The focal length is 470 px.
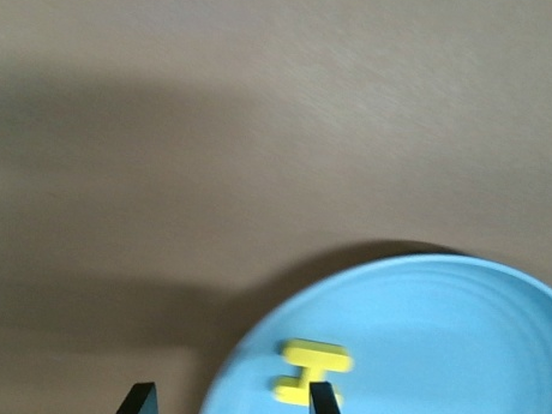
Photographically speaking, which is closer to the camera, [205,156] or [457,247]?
[205,156]

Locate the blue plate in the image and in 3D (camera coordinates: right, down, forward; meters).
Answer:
[477,364], at (0.100, 0.078, 0.228)

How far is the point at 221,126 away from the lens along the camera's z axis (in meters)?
0.19

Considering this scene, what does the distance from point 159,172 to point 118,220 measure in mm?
27

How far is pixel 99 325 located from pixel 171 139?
90 millimetres

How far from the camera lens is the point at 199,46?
0.19 meters

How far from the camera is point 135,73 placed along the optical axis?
186 mm

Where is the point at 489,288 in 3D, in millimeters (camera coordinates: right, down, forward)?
(97, 37, 212)

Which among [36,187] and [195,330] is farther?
[195,330]

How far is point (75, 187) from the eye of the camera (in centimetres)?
19.2

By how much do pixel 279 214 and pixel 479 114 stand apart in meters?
0.10

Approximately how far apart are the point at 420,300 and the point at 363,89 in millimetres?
99

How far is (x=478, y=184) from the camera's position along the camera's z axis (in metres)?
0.21

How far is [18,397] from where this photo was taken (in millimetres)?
209

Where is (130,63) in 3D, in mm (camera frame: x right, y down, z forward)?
(-58, -57, 185)

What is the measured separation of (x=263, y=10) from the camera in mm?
187

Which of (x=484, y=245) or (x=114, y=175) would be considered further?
(x=484, y=245)

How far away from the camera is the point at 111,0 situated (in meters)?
0.18
